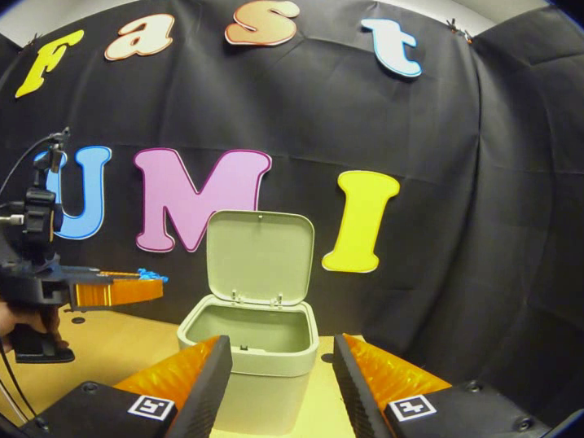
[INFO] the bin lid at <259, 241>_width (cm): 19.4
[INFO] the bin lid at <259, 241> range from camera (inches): 18.1
